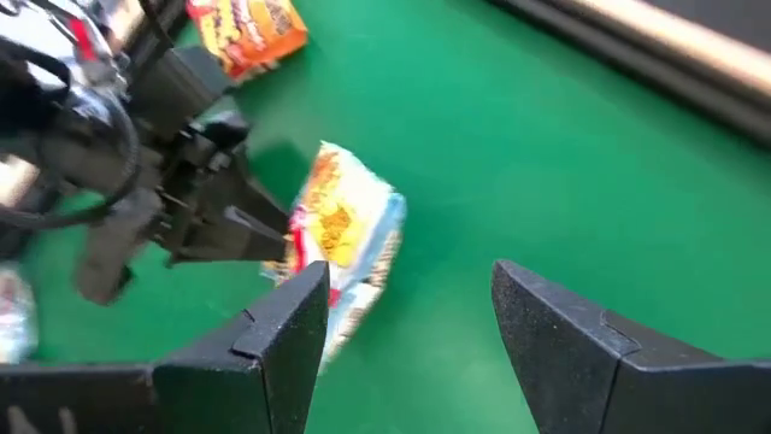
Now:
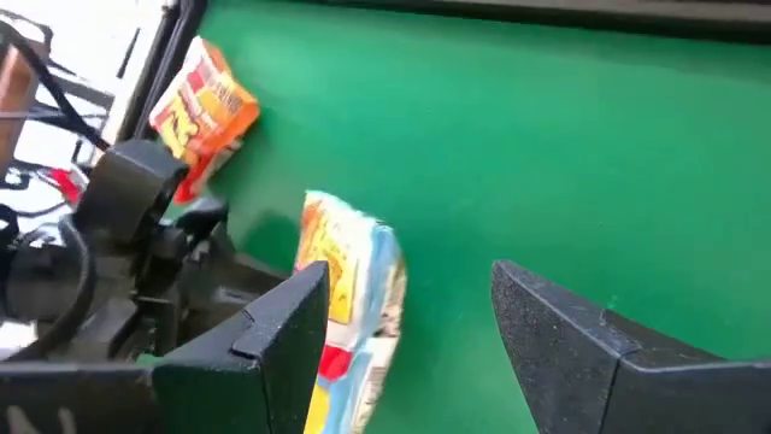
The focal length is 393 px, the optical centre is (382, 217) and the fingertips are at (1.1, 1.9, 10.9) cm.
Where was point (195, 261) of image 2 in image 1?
[213, 170]
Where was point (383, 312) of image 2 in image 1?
[374, 264]
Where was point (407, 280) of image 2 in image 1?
[402, 243]
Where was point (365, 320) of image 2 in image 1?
[359, 267]
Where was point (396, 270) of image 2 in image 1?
[395, 233]
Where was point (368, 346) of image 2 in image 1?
[356, 289]
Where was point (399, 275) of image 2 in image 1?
[396, 237]
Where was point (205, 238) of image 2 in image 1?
[227, 152]
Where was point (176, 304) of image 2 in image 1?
[193, 210]
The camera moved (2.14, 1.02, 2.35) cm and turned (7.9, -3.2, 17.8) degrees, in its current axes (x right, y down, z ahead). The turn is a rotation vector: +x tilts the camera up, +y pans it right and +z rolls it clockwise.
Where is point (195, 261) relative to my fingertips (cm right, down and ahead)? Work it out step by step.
Match in image 1: (213, 170)
Lens distortion: small
Without the rotation = (213, 170) rotated by (-7.9, 3.2, -17.8) degrees = (240, 273)
Disparity in x = 240 − 195 = 45 px
Pixels from centre = 240 − 382 = -142 px
Depth = (focal length × move right − pixels from centre × move ahead) ÷ disparity = (393 × 2.14 − (-142) × 2.35) ÷ 45 = (841.02 − (-333.7)) ÷ 45 = 1174.72 ÷ 45 = 26.1 cm
Right of the camera = (x − centre x) × depth ÷ focal length = (195 − 382) × 26.1 ÷ 393 = -12.4 cm
Down from the camera = (y − centre y) × depth ÷ focal length = (261 − 217) × 26.1 ÷ 393 = 2.9 cm
Offset = (right, down, depth) − fingertips = (-12.4, 2.9, 26.1) − (1.1, 1.9, 10.9) = (-13.5, 1.0, 15.2) cm
Between the fingers? no
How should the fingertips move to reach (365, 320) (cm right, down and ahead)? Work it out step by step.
Match in image 1: (359, 267)
Lens distortion: small
Without the rotation = (359, 267) rotated by (-7.9, 3.2, -17.8) degrees = (406, 324)
Disparity in x = 406 − 365 = 41 px
Pixels from centre = 406 − 382 = 24 px
Depth = (focal length × move right − pixels from centre × move ahead) ÷ disparity = (393 × 2.14 − 24 × 2.35) ÷ 41 = (841.02 − 56.4) ÷ 41 = 784.62 ÷ 41 = 19.1 cm
Right of the camera = (x − centre x) × depth ÷ focal length = (365 − 382) × 19.1 ÷ 393 = -0.8 cm
Down from the camera = (y − centre y) × depth ÷ focal length = (320 − 217) × 19.1 ÷ 393 = 5.0 cm
Offset = (right, down, depth) − fingertips = (-0.8, 5.0, 19.1) − (1.1, 1.9, 10.9) = (-1.9, 3.1, 8.2) cm
Between the fingers? no
